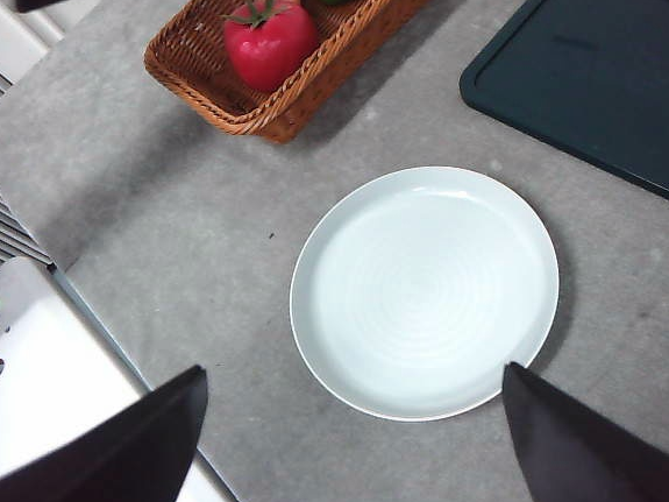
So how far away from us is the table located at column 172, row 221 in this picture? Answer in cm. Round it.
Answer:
49 cm
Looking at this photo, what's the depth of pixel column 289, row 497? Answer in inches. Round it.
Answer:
13 in
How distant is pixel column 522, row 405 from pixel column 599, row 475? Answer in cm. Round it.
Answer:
3 cm
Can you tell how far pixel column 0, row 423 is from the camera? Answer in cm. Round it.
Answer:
46 cm
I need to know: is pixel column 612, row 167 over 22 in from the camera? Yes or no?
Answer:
No
